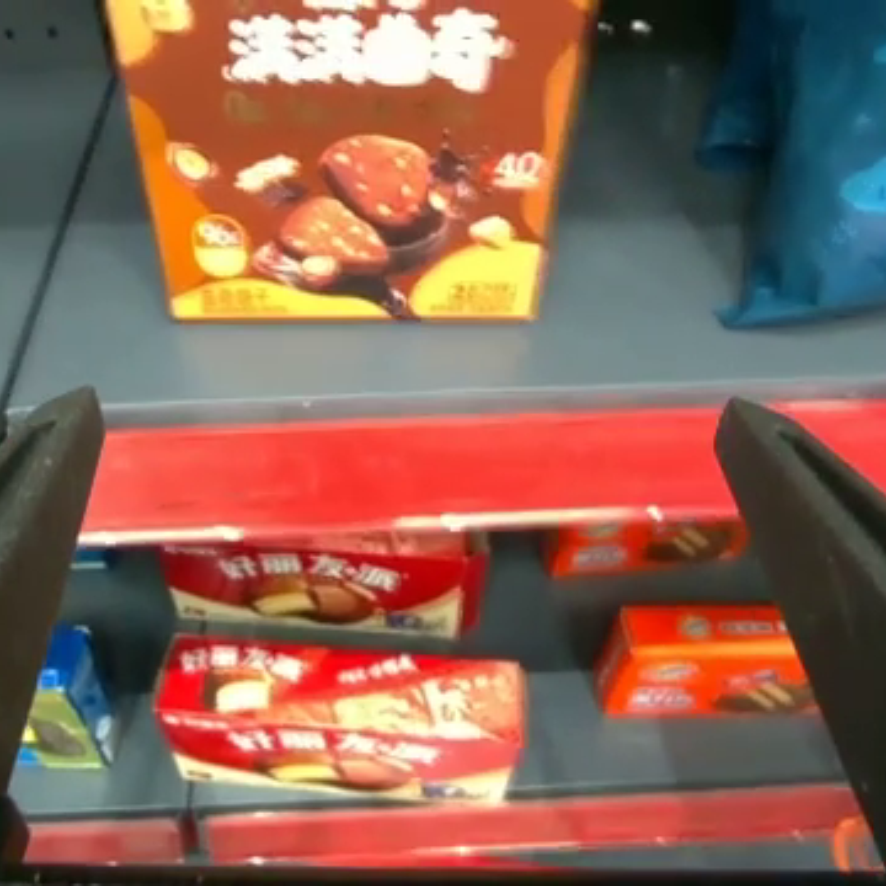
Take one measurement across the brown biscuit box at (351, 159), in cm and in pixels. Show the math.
Real size: about 13.4 cm
Endpoints: (141, 159), (562, 159)
Size in pixels = 562 - 141 = 421 px
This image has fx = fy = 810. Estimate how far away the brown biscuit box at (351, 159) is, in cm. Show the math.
Depth = focal length * real size / size in pixels = 810 * 13.4 / 421 = 25.8 cm
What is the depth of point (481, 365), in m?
0.29
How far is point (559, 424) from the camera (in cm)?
27.1
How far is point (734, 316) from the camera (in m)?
0.30
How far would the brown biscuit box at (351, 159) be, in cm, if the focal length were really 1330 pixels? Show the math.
Depth = focal length * real size / size in pixels = 1330 * 13.4 / 421 = 42.3 cm
